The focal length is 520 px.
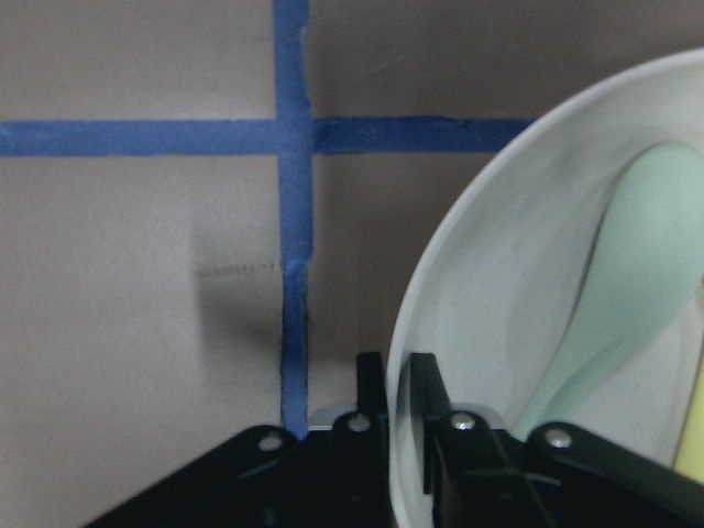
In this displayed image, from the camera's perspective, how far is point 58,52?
0.464 ft

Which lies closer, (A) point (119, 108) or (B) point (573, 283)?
(A) point (119, 108)

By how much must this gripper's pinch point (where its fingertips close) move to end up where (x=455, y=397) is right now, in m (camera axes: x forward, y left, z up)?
(0.013, -0.020, -0.007)

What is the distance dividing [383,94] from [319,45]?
0.023 metres

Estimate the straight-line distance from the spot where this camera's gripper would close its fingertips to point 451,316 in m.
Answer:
0.029

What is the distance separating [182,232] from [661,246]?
0.488ft

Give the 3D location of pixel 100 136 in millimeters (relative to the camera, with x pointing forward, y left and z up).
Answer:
(147, 74, 36)

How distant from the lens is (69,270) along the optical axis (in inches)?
6.04

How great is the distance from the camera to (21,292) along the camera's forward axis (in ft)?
0.502

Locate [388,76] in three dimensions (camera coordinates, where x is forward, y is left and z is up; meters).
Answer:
(0.153, -0.008, 0.055)

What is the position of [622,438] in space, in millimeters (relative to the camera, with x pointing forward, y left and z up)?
(183, -93, -63)

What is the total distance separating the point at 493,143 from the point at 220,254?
0.091 metres

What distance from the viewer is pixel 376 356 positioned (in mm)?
153

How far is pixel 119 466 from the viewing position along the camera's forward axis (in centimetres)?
16.8

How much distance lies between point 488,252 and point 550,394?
2.22 inches

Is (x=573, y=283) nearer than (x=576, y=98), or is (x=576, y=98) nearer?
(x=576, y=98)

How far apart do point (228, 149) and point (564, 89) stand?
0.344 feet

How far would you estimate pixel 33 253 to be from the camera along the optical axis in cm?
15.1

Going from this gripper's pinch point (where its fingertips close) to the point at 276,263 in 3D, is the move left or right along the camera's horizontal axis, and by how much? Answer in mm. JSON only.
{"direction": "left", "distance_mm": 38}

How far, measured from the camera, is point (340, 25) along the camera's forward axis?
14.9 centimetres

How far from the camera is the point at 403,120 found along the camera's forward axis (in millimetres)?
156

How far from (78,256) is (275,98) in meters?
0.075

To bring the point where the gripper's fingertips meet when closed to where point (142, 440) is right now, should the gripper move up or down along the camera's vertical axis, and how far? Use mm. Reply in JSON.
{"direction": "down", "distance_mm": 20}

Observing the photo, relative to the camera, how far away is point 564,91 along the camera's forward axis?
0.160 meters

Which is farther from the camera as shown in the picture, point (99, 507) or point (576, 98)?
point (99, 507)
